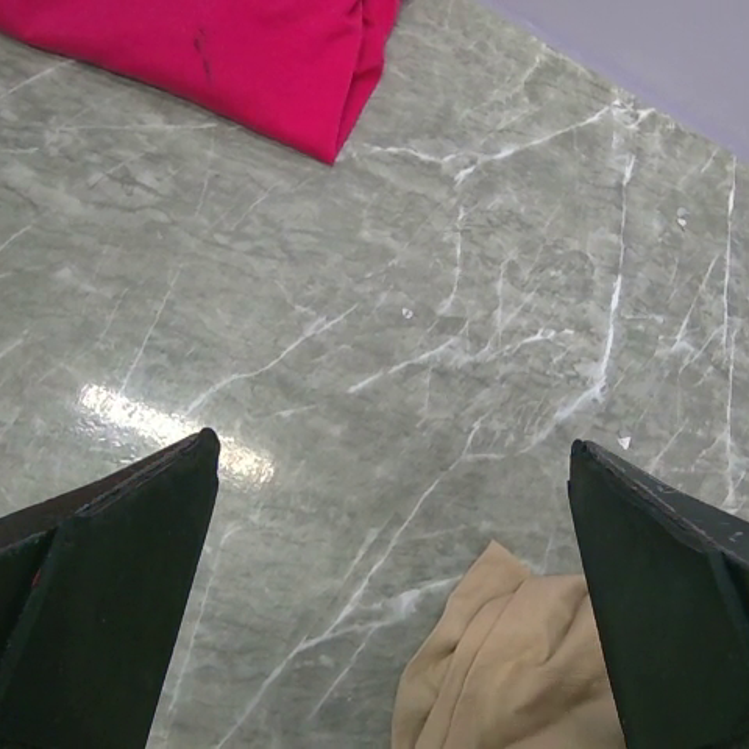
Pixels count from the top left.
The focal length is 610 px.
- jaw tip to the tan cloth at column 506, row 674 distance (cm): 27
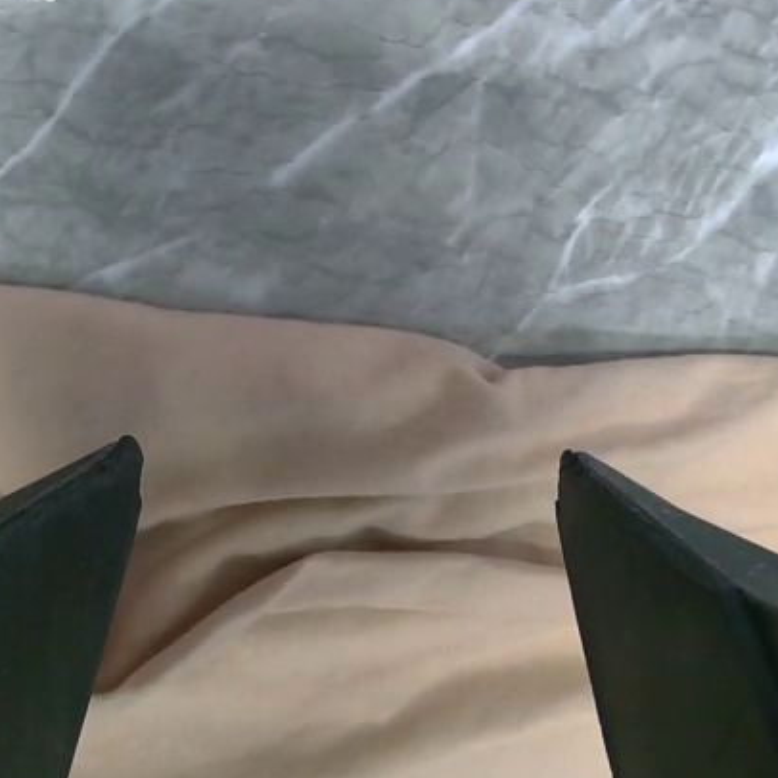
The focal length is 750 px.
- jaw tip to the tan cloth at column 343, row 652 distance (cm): 11
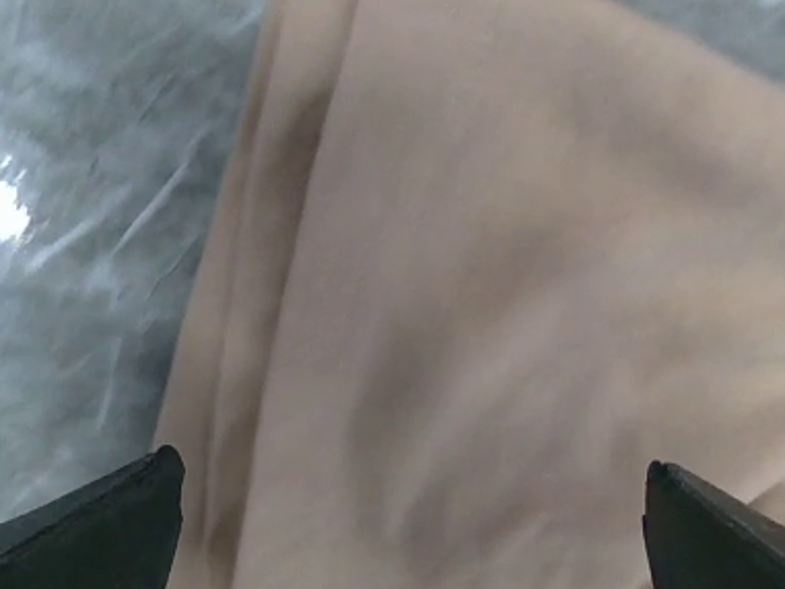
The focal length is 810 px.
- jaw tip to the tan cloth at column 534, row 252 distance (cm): 5
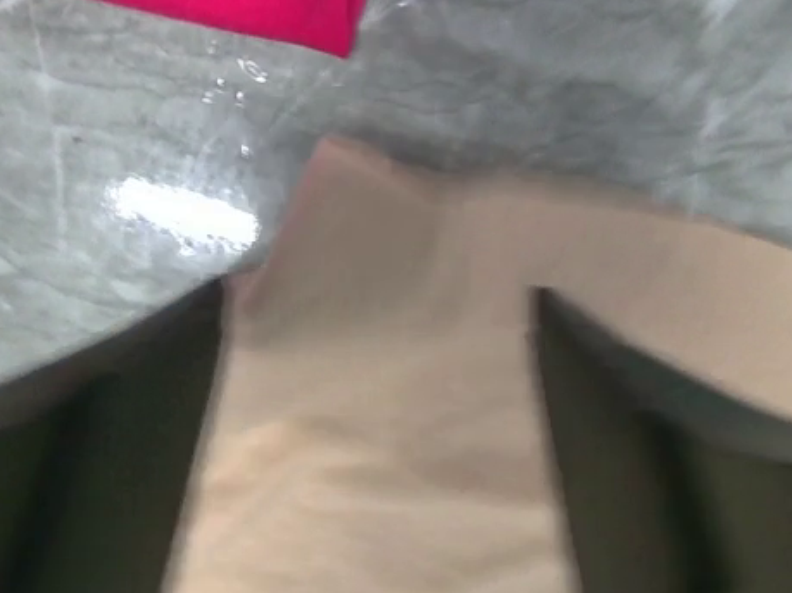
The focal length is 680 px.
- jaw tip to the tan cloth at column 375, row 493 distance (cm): 9
